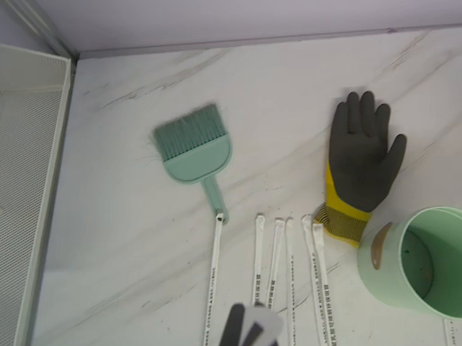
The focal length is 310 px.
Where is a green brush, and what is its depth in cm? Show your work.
Position in the image: (192, 141)
Endpoints: (176, 180), (230, 159)
Size in pixels = sqrt((230 - 176)**2 + (180 - 159)**2) = 58 px
Real size ~ 9.4 cm
Depth = focal length * real size / size in pixels = 310 * 9.4 / 58 = 50.2 cm
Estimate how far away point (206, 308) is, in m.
0.447
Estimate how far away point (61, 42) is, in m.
0.599
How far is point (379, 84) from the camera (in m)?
0.553
